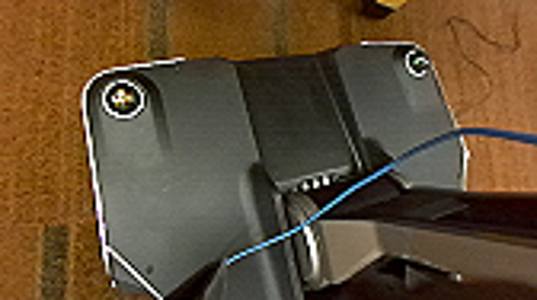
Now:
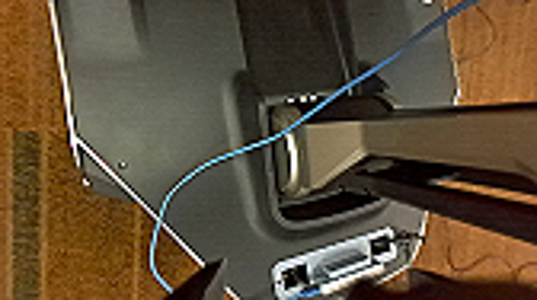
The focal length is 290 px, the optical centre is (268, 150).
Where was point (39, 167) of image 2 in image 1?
[67, 259]
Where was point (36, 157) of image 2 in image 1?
[64, 250]
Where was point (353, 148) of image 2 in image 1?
[369, 247]
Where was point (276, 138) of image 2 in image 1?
[294, 232]
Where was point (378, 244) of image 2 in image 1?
out of view
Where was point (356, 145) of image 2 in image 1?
[372, 244]
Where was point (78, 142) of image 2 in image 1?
[109, 250]
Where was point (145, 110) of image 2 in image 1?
[169, 210]
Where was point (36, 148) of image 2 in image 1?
[65, 241]
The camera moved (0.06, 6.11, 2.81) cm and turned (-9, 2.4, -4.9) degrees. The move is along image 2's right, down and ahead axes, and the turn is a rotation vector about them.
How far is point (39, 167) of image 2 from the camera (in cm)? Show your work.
In image 1: (67, 259)
Lens distortion: small
With the camera's turn undone = (67, 259) rotated by (9, -2.4, 4.9) degrees = (51, 195)
Parallax in y = 195 - 167 = 28 px
Pixels from centre = 195 - 150 = 45 px
Depth = (focal length * move down - pixels from centre * move ahead) / parallax = (290 * 6.11 - 45 * 2.81) / 28 = (1771.9 - 126.45) / 28 = 1645.45 / 28 = 58.8 cm
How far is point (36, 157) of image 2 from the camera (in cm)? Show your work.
In image 1: (64, 250)
Lens distortion: small
With the camera's turn undone = (64, 250) rotated by (9, -2.4, 4.9) degrees = (47, 186)
Parallax in y = 186 - 157 = 29 px
Pixels from centre = 186 - 150 = 36 px
Depth = (focal length * move down - pixels from centre * move ahead) / parallax = (290 * 6.11 - 36 * 2.81) / 29 = (1771.9 - 101.16) / 29 = 1670.74 / 29 = 57.6 cm
